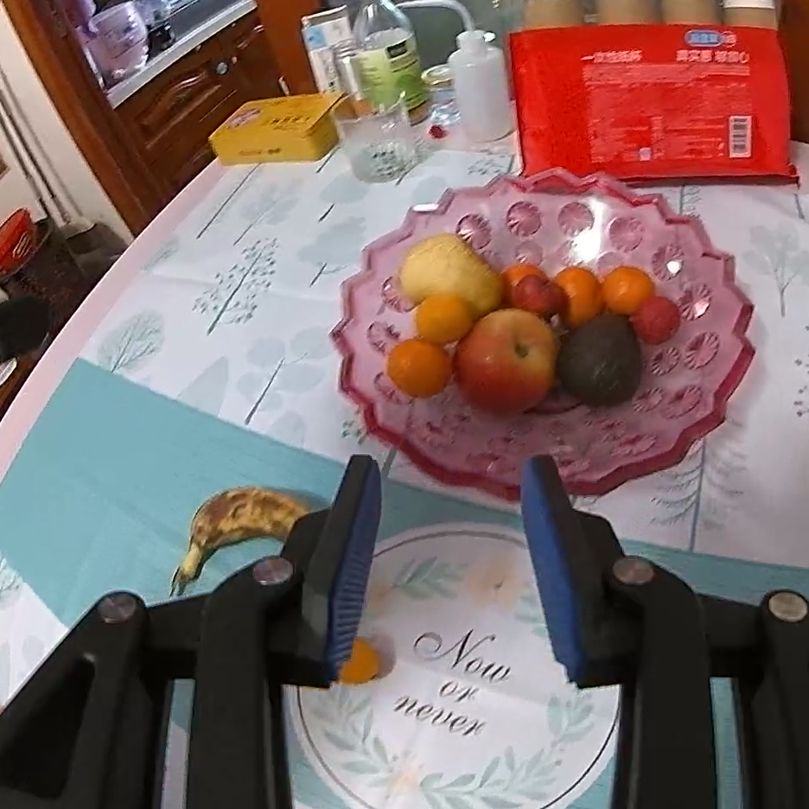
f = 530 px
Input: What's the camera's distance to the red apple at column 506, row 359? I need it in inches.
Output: 12.9
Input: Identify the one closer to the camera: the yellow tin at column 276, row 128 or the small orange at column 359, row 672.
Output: small orange
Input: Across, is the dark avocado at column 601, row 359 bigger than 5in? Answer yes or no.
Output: No
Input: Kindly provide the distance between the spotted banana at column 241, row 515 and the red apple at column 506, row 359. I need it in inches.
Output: 8.0
